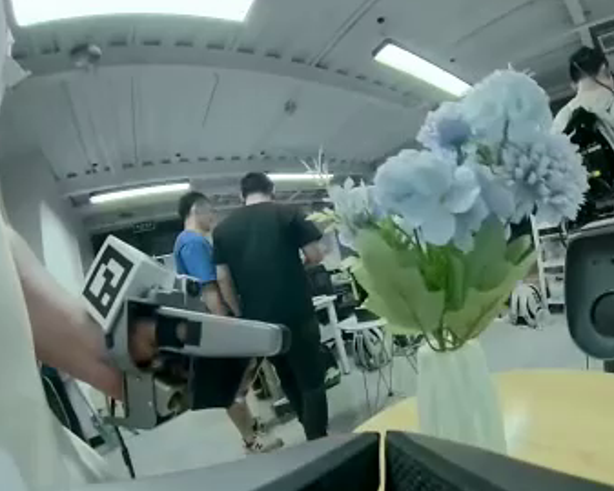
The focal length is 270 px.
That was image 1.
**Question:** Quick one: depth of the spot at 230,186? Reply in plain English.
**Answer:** 16.1 feet or so.

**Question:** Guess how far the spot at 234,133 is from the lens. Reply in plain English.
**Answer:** Maybe 11.5 feet.

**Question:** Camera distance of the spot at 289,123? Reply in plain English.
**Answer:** I'd estimate 11.5 feet.

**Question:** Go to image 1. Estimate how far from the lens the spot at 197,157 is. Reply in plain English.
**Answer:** About 12.7 feet from the camera.

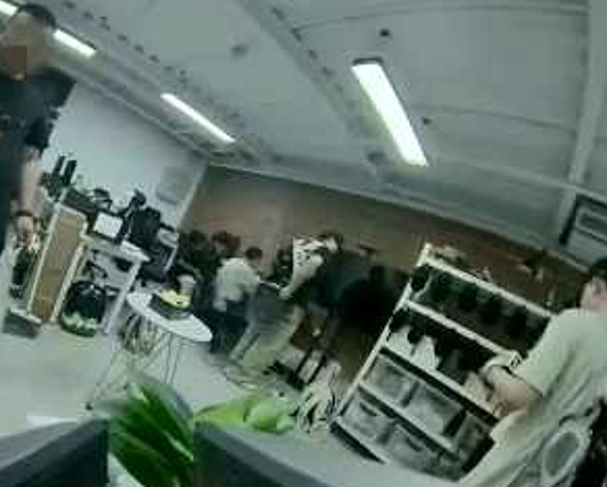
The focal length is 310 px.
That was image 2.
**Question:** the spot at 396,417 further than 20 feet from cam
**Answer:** No

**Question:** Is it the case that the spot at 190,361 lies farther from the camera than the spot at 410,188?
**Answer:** No

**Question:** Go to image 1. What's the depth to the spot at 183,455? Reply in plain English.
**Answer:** Approximately 5.6 feet.

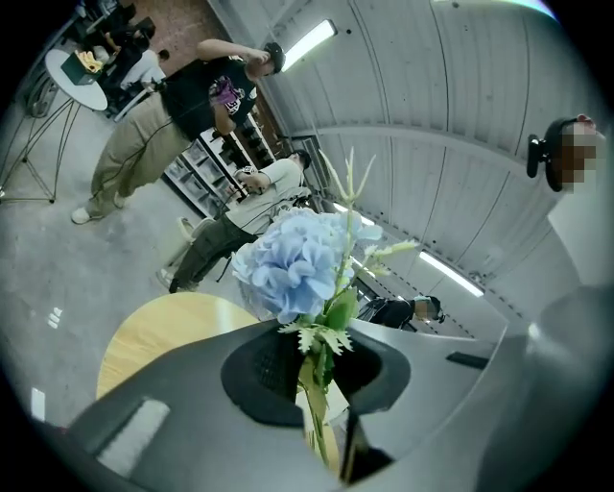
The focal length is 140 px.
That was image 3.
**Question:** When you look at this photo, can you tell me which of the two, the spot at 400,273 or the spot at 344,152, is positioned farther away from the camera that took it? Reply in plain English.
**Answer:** The spot at 400,273, it's more distant.

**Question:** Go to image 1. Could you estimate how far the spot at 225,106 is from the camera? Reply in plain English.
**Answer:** Roughly 9.5 feet.

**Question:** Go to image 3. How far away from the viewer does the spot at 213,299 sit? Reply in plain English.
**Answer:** The depth is 1.2 feet.

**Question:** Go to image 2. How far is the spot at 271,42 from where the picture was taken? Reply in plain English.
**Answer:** Its depth is about 8.3 feet.

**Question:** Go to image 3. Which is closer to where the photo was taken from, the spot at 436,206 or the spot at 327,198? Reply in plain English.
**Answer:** The spot at 436,206 is in front.

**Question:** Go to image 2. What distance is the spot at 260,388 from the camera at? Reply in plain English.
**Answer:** The camera is 10.1 feet from the spot at 260,388.

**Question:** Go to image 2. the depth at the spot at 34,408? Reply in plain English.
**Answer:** Around 3.2 feet.

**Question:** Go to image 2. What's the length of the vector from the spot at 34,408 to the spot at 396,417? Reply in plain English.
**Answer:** About 9.5 feet.

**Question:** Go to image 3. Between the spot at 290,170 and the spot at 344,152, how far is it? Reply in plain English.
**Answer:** The distance is about 6.8 feet.

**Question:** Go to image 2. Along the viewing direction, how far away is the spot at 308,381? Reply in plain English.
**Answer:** Maybe 11.7 feet.

